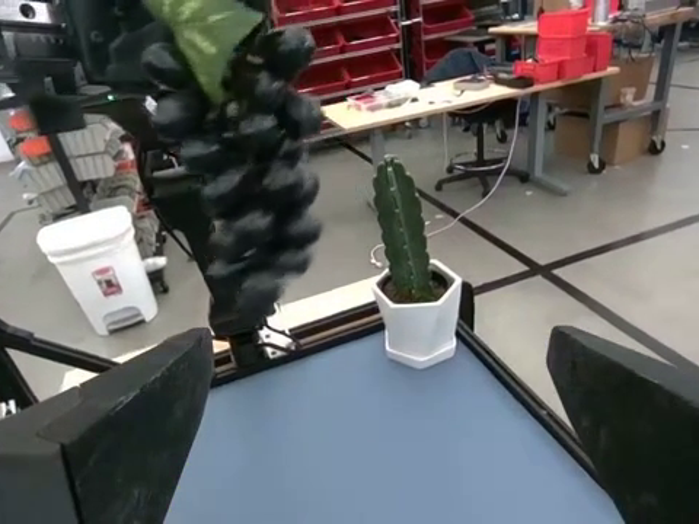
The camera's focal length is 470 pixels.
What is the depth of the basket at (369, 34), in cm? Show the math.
Physical span: about 53.7 cm
Opposite edges: (345, 37), (396, 29)
Span in the image = sqrt((396 - 345)^2 + (37 - 29)^2) = 52 px
Distance = focal length * physical span / span in the image = 470 * 53.7 / 52 = 485.4 cm
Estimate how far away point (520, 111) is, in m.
3.600
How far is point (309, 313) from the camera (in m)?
0.967
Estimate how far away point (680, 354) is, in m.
1.850
